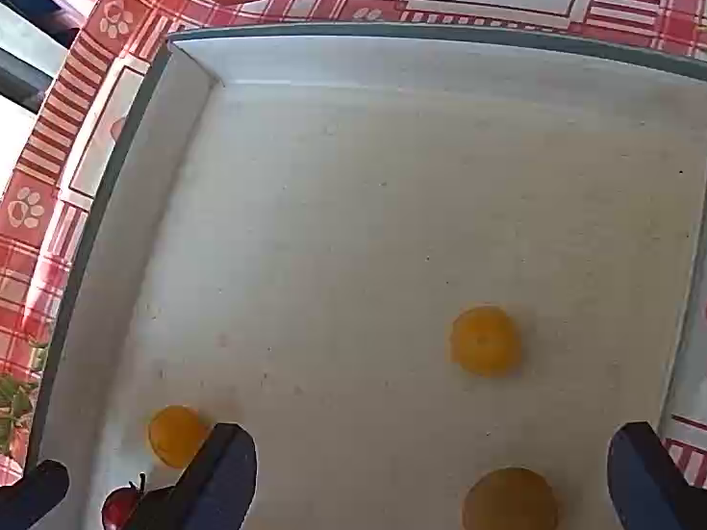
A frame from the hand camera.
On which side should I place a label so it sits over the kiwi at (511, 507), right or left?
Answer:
right
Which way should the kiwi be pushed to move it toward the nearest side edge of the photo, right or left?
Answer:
right
